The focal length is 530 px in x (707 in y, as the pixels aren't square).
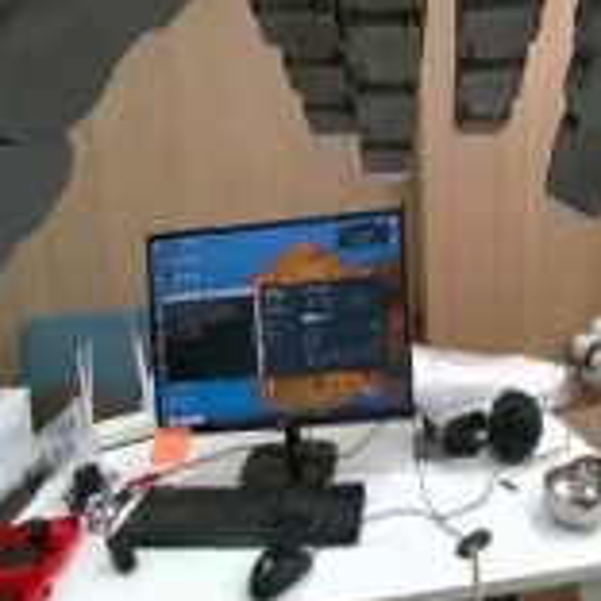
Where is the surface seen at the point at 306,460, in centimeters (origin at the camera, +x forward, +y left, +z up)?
(111.0, -1.3, -25.5)

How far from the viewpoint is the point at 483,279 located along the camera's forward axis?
101.46 inches

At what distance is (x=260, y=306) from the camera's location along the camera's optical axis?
1.110 m

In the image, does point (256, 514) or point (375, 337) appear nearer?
point (256, 514)

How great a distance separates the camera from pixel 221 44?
8.938ft

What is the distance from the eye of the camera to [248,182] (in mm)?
2773

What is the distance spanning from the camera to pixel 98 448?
4.025 feet

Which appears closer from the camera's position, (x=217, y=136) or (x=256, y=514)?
(x=256, y=514)

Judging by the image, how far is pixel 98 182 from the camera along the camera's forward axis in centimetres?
278.7

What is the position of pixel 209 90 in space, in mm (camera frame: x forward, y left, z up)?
(2741, 450, 794)

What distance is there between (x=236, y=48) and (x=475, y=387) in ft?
6.733

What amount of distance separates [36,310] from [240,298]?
2.130 meters

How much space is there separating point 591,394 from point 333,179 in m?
1.581

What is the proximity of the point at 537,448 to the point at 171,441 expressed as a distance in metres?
0.767

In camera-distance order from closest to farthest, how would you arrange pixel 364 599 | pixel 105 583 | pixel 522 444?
pixel 364 599 < pixel 105 583 < pixel 522 444

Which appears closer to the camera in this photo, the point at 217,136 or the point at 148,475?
the point at 148,475

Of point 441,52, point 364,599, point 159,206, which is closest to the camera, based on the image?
point 364,599

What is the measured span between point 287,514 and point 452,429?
15.23 inches

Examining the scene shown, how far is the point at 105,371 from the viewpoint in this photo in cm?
253.6

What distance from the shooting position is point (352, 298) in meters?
1.079

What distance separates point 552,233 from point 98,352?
2.255 m

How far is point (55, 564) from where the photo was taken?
2.895 ft

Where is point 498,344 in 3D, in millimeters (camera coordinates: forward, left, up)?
(2605, -1009, -170)
